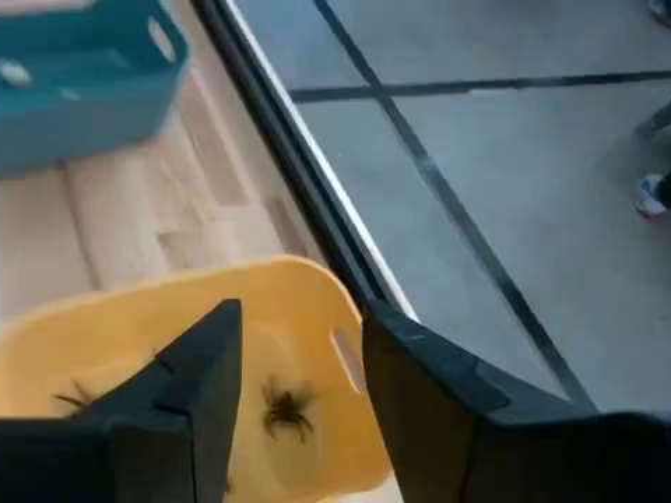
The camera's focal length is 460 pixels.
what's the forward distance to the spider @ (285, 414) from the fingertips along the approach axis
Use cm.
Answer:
8.9
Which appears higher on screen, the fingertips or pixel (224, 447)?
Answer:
the fingertips
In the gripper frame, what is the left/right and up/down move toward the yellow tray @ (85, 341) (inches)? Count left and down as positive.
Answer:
(+3.6, +2.1)
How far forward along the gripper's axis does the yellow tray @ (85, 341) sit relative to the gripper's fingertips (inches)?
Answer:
2.9
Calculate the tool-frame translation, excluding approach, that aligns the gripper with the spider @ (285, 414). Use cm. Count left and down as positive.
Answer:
(+0.2, +10.5)
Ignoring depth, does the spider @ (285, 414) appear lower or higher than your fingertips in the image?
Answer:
lower
